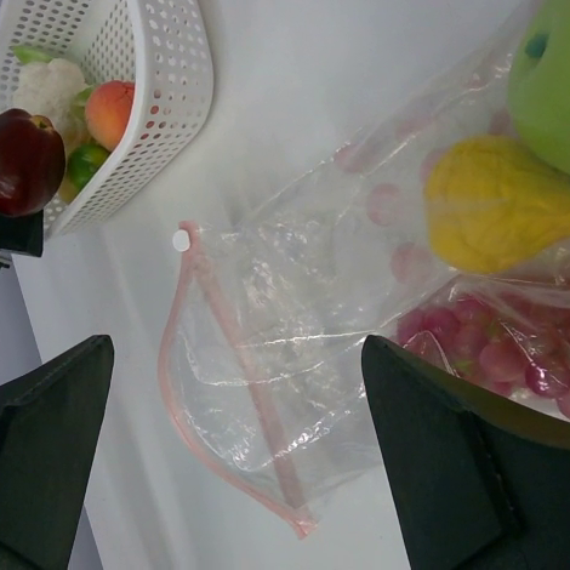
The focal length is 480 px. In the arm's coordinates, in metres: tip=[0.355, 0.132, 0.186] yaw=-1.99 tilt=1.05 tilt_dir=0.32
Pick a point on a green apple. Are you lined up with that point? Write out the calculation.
Green apple: pixel (566, 79)
Where the gripper would land if it went straight down: (460, 287)
Offset right in the image ~ 0.054 m
Offset up in the image ~ 0.084 m
Image right, in the arm's axes = (cos(yaw), sin(yaw)) = (cos(-1.99), sin(-1.99)) = (-0.407, -0.913)
Image up, in the arm's axes = (-sin(yaw), cos(yaw)) = (0.913, -0.407)
Move = offset right * image right + offset up * image up = 0.054 * (-0.407, -0.913) + 0.084 * (0.913, -0.407) = (0.055, -0.083) m
New position = tip + move = (0.355, 0.132) + (0.055, -0.083) = (0.410, 0.049) m
Length of the move = sqrt(0.055**2 + (-0.083)**2) = 0.100 m
Lined up (within 0.02 m)? 0.100 >= 0.02, so no
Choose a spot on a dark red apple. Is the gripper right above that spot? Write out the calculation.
Dark red apple: pixel (20, 160)
Where the gripper would land if it went straight down: (460, 287)
Offset right in the image ~ -0.296 m
Offset up in the image ~ 0.078 m
Image right, in the arm's axes = (cos(yaw), sin(yaw)) = (cos(-1.99), sin(-1.99)) = (-0.407, -0.913)
Image up, in the arm's axes = (-sin(yaw), cos(yaw)) = (0.913, -0.407)
Move = offset right * image right + offset up * image up = -0.296 * (-0.407, -0.913) + 0.078 * (0.913, -0.407) = (0.192, 0.239) m
New position = tip + move = (0.355, 0.132) + (0.192, 0.239) = (0.547, 0.371) m
Length of the move = sqrt(0.192**2 + 0.239**2) = 0.307 m
Lined up (within 0.02 m)? 0.307 >= 0.02, so no
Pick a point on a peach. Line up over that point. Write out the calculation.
Peach: pixel (108, 106)
Where the gripper would land if it went straight down: (460, 287)
Offset right in the image ~ -0.288 m
Offset up in the image ~ 0.127 m
Image right, in the arm's axes = (cos(yaw), sin(yaw)) = (cos(-1.99), sin(-1.99)) = (-0.407, -0.913)
Image up, in the arm's axes = (-sin(yaw), cos(yaw)) = (0.913, -0.407)
Move = offset right * image right + offset up * image up = -0.288 * (-0.407, -0.913) + 0.127 * (0.913, -0.407) = (0.233, 0.211) m
New position = tip + move = (0.355, 0.132) + (0.233, 0.211) = (0.588, 0.343) m
Length of the move = sqrt(0.233**2 + 0.211**2) = 0.314 m
Lined up before the move (within 0.02 m)? 0.314 >= 0.02, so no
